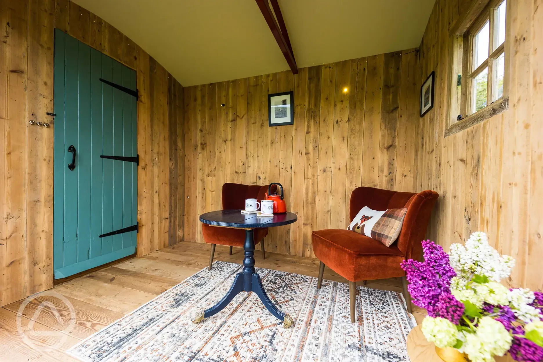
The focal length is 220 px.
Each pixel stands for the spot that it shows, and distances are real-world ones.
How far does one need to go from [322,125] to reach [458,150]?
148 centimetres

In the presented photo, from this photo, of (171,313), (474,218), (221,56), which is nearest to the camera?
(474,218)

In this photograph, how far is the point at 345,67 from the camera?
2.60 meters

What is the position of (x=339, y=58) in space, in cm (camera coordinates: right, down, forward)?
(79, -142, 256)

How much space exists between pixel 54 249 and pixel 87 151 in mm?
929

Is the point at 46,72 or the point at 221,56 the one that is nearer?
the point at 46,72

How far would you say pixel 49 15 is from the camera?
189 cm

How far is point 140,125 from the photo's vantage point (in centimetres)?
275

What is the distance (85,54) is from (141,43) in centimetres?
71

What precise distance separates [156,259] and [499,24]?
3.42 m

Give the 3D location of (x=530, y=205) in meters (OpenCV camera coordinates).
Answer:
(0.96, 0.09, 0.81)

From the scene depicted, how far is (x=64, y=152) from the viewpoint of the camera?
6.57 feet

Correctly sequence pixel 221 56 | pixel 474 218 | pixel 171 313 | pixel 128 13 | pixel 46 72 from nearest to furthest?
pixel 474 218, pixel 171 313, pixel 46 72, pixel 128 13, pixel 221 56

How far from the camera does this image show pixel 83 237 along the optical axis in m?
2.17

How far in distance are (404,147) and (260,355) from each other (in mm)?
2325

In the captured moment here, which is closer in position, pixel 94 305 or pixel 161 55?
pixel 94 305

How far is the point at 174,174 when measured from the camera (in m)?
3.26

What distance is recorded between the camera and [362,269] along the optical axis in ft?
4.82

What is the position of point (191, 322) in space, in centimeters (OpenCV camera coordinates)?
(-52, 92, 144)

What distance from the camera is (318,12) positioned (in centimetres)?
203

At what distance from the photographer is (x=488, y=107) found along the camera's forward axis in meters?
1.09

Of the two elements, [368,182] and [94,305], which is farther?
[368,182]

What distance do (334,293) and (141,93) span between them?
3094mm
